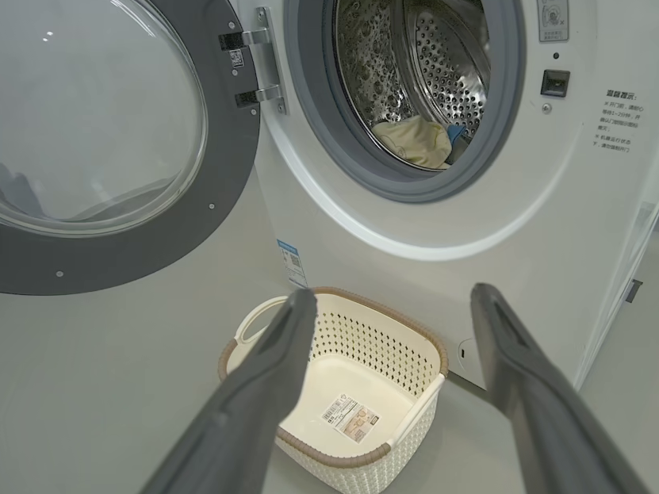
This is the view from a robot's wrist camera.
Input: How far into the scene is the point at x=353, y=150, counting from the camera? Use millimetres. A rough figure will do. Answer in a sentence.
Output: It's about 578 mm away.
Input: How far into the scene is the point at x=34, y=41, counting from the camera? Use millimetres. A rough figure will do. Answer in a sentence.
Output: It's about 421 mm away.
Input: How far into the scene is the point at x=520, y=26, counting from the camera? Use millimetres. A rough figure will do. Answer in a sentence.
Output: It's about 315 mm away.
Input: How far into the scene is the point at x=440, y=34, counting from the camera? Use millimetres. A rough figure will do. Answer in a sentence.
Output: It's about 660 mm away.
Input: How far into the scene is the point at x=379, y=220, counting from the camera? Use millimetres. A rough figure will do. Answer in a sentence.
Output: It's about 583 mm away.
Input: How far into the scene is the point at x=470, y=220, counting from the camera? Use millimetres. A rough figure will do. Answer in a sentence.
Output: It's about 455 mm away.
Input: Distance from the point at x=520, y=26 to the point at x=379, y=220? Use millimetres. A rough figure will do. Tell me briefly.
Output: Best guess: 321 mm.
